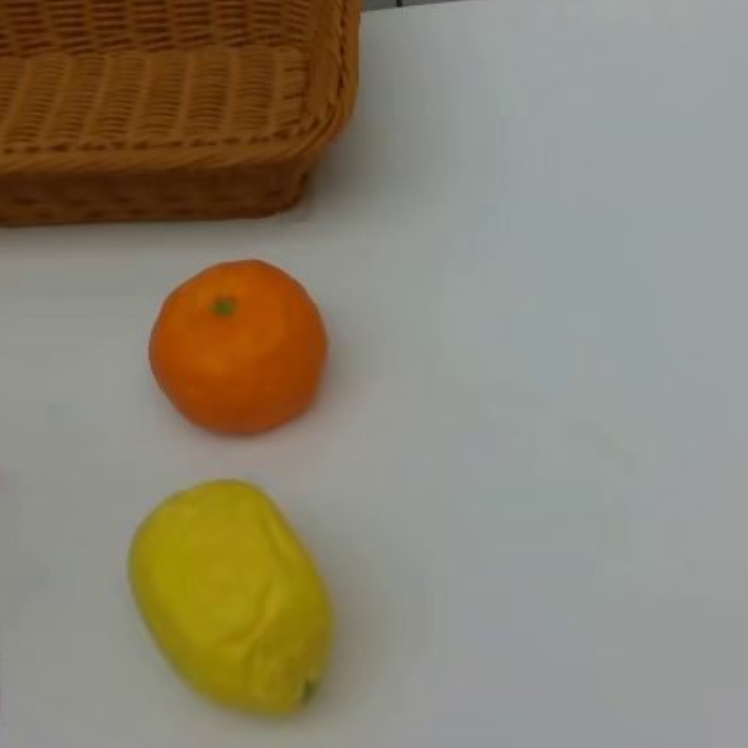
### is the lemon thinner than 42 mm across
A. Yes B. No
B

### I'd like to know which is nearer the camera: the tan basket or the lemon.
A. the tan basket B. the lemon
B

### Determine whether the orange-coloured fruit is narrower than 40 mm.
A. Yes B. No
B

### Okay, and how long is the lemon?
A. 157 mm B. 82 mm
B

